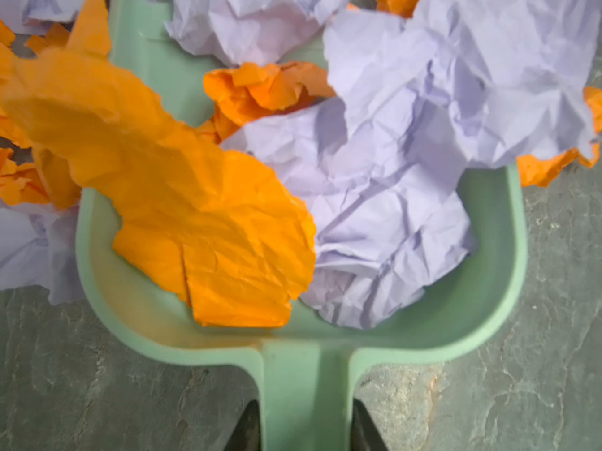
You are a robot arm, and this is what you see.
**Question:** whats closer to the camera the spot at (388, 422) or the spot at (328, 260)
**Answer:** spot at (328, 260)

**Question:** The table @ (18, 410) vs the mint-green dustpan @ (501, 257): is the first one nearer the camera?
**Answer:** no

**Question:** depth check: the spot at (76, 156) vs the spot at (296, 48), which is farther
**Answer:** spot at (296, 48)

